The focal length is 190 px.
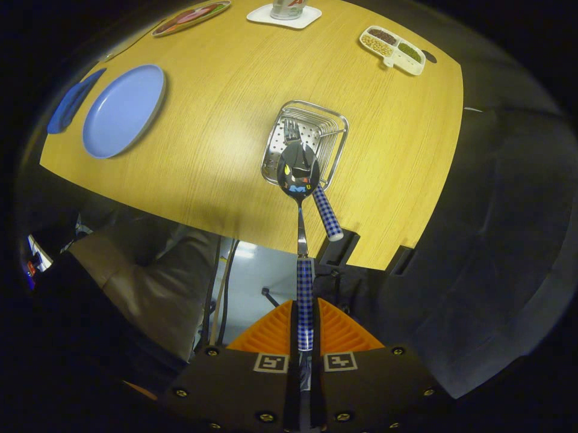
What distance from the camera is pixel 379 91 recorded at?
0.806 ft

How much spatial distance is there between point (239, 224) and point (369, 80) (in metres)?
0.36

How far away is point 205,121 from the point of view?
9.37 inches

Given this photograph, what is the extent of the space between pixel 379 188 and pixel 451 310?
0.73m

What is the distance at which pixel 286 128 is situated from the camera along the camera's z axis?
24.0 cm

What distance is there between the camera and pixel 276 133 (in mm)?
249

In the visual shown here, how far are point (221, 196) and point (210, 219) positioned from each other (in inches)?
1.76

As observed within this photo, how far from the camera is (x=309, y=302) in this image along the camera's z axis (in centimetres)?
12.1

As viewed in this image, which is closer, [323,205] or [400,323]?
[323,205]

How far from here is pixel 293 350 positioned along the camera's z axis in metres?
0.07

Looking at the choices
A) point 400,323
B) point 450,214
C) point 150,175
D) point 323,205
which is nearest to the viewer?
point 323,205

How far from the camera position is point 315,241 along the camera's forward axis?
31.5 cm

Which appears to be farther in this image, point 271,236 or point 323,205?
point 271,236

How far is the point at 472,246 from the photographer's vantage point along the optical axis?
1.459ft

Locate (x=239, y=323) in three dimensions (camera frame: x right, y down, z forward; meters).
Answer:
(-0.385, 0.900, 1.187)

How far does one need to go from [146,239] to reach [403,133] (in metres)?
0.72

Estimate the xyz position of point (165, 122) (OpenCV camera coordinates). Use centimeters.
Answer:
(-20.3, -17.0, 22.4)
